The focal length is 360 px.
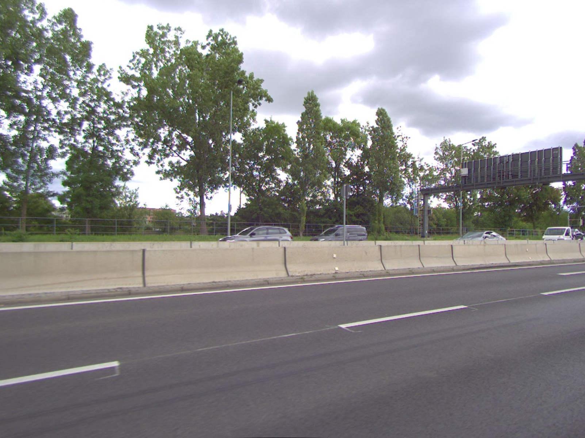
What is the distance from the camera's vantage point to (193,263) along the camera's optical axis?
26.5ft

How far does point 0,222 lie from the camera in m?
28.3

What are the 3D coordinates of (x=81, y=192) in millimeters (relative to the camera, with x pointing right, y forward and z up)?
(-16354, 27436, 1956)

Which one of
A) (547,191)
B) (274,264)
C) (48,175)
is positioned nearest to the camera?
(274,264)

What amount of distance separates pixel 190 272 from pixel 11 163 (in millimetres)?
24666

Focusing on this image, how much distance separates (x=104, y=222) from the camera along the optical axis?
3313 centimetres

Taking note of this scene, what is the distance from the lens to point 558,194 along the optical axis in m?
71.9

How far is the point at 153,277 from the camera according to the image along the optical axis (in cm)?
749

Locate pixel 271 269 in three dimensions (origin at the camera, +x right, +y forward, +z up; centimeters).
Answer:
(-52, 904, -123)

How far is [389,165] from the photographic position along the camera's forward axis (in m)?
37.3

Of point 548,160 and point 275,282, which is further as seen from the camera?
point 548,160

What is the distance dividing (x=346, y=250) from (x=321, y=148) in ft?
74.7

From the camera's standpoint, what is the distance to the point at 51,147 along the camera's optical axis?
26004mm

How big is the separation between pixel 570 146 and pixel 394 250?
7042cm

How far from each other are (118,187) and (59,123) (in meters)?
6.25

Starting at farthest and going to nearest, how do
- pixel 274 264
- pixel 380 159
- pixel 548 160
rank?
pixel 380 159 → pixel 548 160 → pixel 274 264

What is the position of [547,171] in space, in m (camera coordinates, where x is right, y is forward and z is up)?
(21.78, 31.37, 3.91)

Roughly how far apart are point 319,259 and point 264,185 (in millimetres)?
28723

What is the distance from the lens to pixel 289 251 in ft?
31.2

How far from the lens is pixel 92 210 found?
2791cm

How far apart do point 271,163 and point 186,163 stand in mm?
9381

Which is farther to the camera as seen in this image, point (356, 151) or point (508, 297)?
point (356, 151)

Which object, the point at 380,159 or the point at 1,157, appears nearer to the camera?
the point at 1,157
